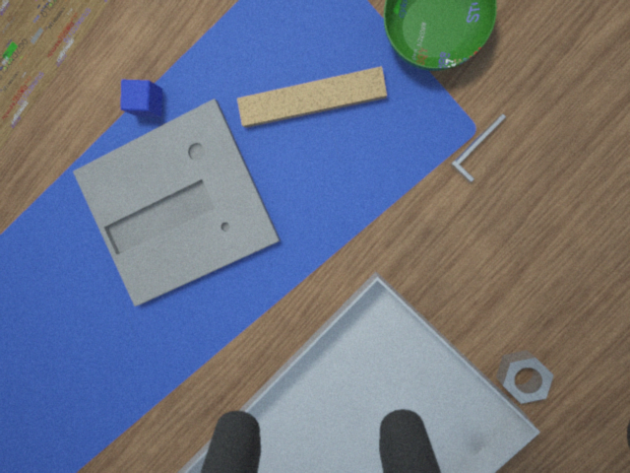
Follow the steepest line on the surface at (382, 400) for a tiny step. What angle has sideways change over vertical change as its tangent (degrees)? 90
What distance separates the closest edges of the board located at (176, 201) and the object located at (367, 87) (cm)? 1.4
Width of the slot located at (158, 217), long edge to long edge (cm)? 3.1
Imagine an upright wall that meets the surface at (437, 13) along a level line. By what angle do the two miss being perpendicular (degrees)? 0
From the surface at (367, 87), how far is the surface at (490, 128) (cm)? 11.8
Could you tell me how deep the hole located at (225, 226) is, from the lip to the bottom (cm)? 0.5
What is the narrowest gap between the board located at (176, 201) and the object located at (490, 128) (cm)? 17.6
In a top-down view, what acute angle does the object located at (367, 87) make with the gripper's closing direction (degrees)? 10
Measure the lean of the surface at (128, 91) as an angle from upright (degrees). 90
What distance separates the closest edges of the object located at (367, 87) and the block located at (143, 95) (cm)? 7.9
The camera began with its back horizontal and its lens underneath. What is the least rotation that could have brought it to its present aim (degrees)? 7
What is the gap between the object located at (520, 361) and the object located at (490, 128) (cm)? 16.6
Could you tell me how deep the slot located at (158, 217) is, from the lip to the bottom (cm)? 0.7
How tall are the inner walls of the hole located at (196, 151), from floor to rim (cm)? 0.5
